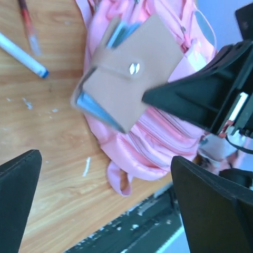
Forward gap along the gripper's pointing direction between gripper tips and the wallet seen at (126, 79)?
A: 7 inches
B: 1 inch
C: 2 inches
D: 4 inches
=> D: 4 inches
is the wallet seen at (126, 79) on the gripper's right side
A: No
B: Yes
=> B: Yes
